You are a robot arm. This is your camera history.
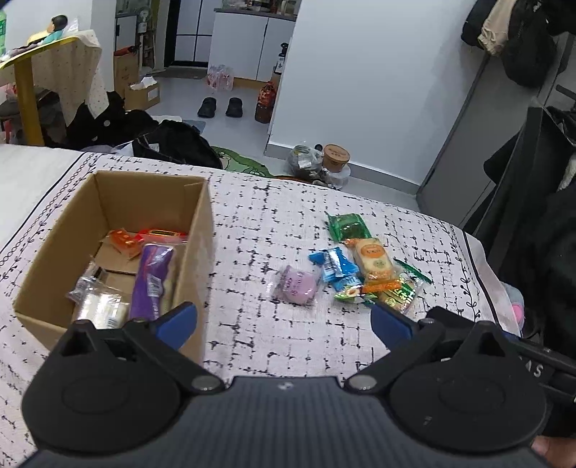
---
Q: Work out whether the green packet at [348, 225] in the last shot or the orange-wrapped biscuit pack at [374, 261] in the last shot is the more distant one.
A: The green packet sits farther back.
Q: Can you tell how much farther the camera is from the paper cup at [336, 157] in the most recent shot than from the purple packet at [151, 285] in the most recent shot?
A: Roughly 101.0cm.
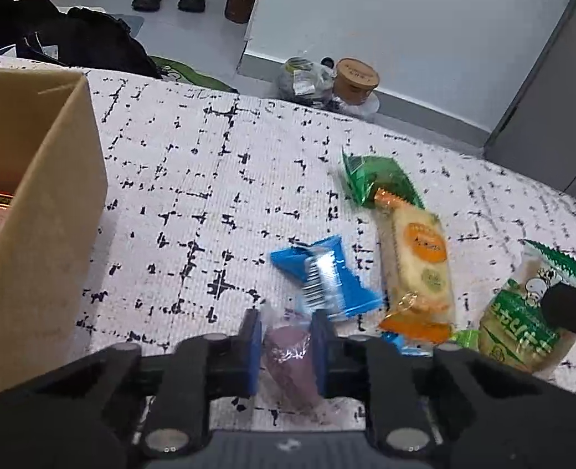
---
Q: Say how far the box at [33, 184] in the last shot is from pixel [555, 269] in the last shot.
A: Around 22.7cm, point to point.
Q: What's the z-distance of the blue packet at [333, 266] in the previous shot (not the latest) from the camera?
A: The depth is 32.0cm.
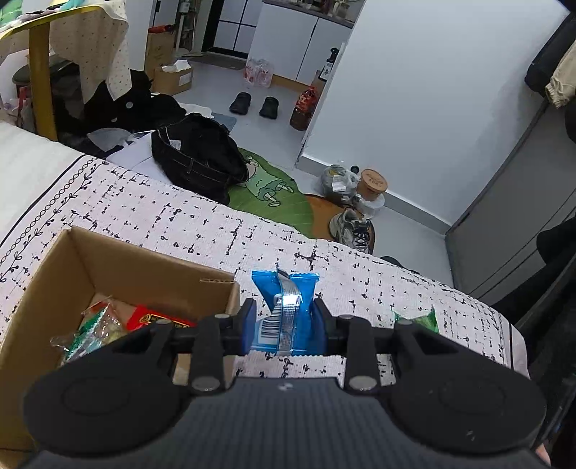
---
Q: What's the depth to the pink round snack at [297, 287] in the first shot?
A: The pink round snack at [297, 287] in the first shot sits about 30.5cm away.
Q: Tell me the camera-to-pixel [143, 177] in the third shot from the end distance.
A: It's roughly 27.8cm from the lens.
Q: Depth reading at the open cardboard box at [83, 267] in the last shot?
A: 19.7cm or so.
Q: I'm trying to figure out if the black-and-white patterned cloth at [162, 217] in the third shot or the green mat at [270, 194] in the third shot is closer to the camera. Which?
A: The black-and-white patterned cloth is the nearer one.
